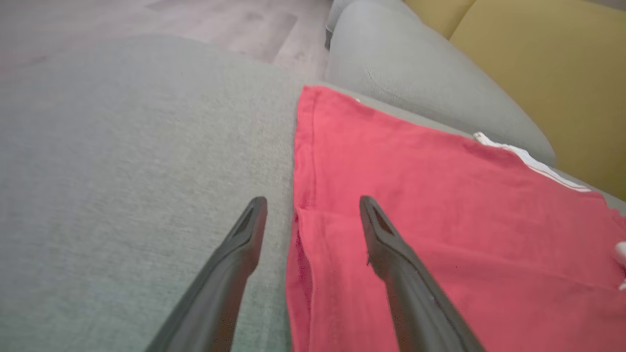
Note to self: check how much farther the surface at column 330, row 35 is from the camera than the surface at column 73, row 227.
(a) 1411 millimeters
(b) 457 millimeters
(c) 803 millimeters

(a)

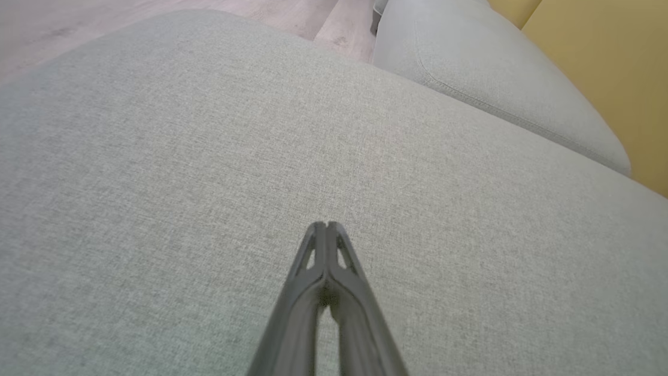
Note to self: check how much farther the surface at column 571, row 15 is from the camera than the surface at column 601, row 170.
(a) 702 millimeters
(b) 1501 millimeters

(a)

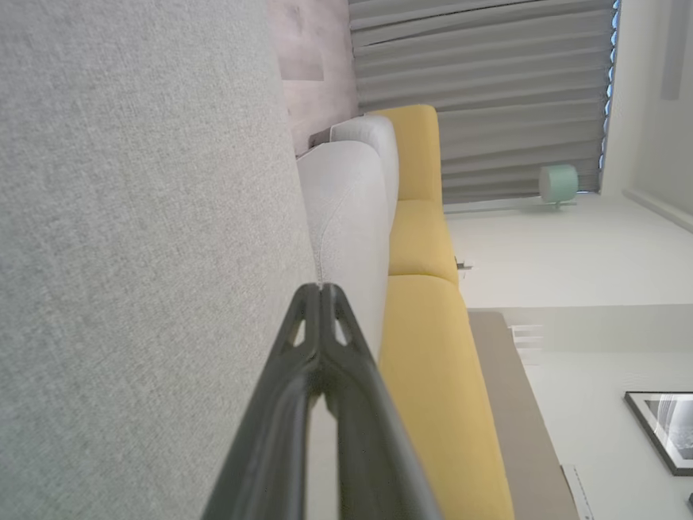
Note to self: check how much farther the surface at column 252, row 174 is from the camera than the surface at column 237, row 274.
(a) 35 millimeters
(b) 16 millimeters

(a)

